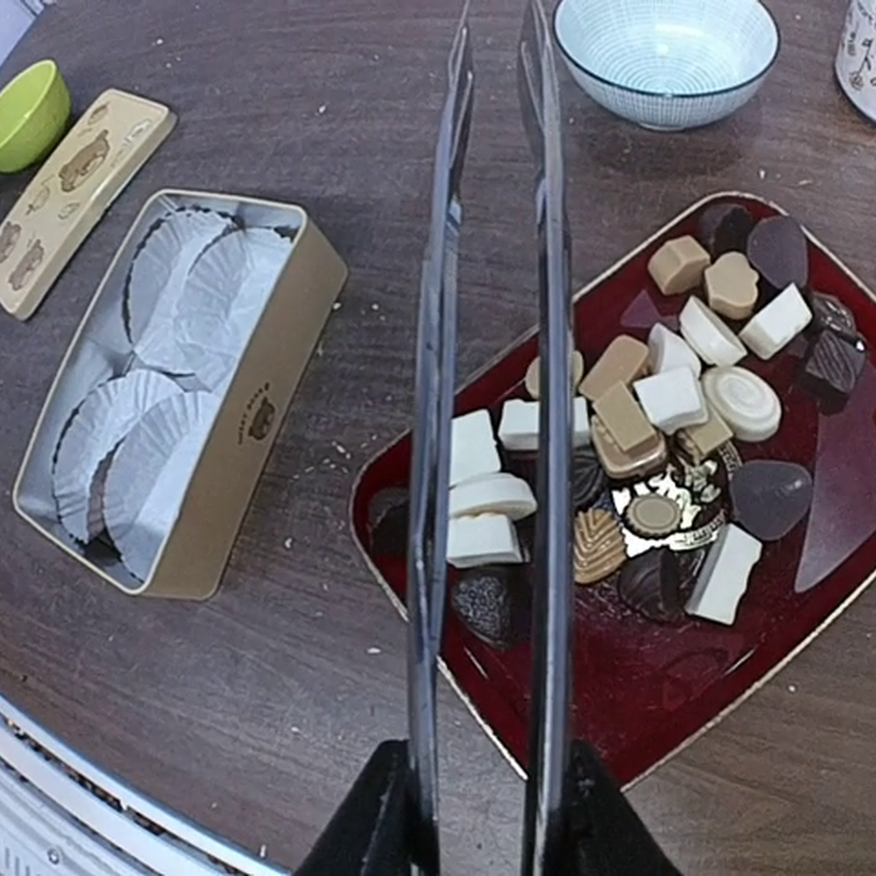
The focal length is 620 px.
**Question:** Someone directly behind the camera, looking where it looks, wants to face the red tray at (654, 683). Should they turn right or left?
A) right
B) left
**Answer:** A

**Question:** Trimming one side off the image so that the red tray at (654, 683) stays in, which side goes, the right or left?
A) right
B) left
**Answer:** B

